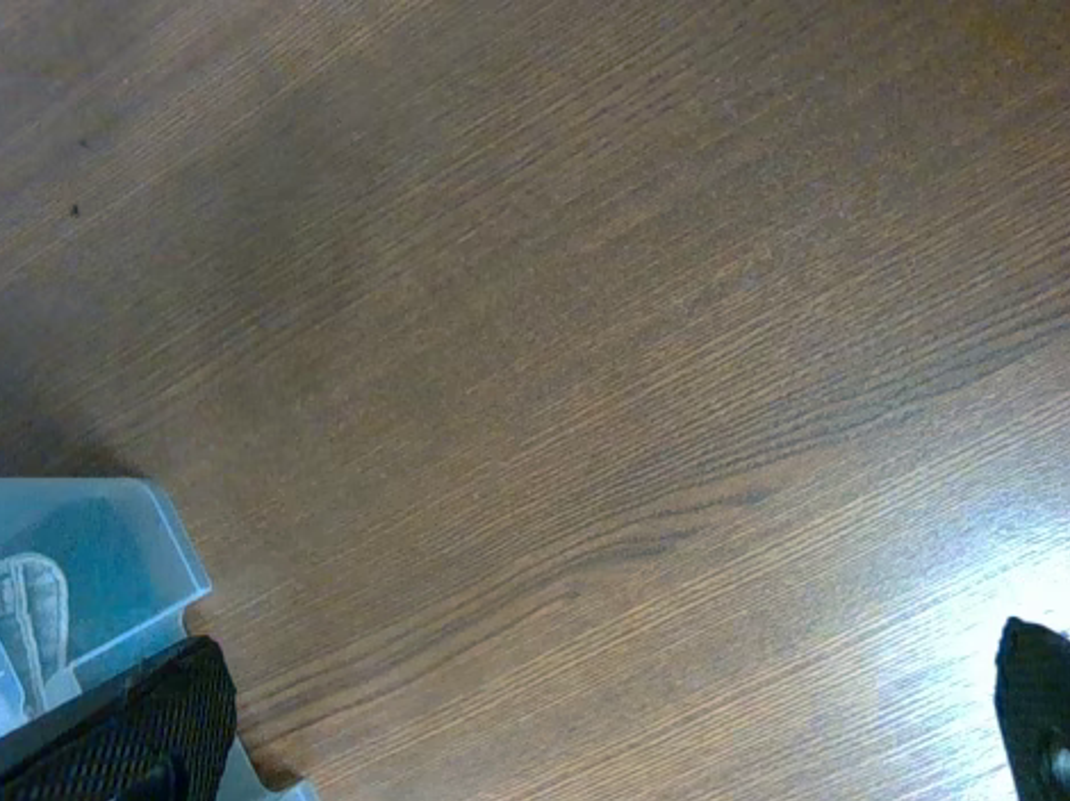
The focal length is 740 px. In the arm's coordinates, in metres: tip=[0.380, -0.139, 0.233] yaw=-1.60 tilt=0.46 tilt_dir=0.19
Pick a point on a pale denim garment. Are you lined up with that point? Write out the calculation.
Pale denim garment: at (28, 606)
Spot straight below the gripper: (641, 493)
Offset right in the picture ≈ -0.227 m
Offset up in the picture ≈ -0.038 m
Picture right, in the arm's axes = (cos(yaw), sin(yaw)) = (cos(-1.60), sin(-1.60)) = (-0.029, -1.000)
Picture up, in the arm's axes = (-sin(yaw), cos(yaw)) = (1.000, -0.029)
Move = offset right × picture right + offset up × picture up = -0.227 × (-0.029, -1.000) + (-0.038) × (1.000, -0.029) = (-0.031, 0.228) m
New position = tip + move = (0.380, -0.139) + (-0.031, 0.228) = (0.349, 0.089) m
Distance to move = √((-0.031)² + 0.228²) = 0.230 m
Lined up (within 0.02 m)? 0.230 ≥ 0.02, so no
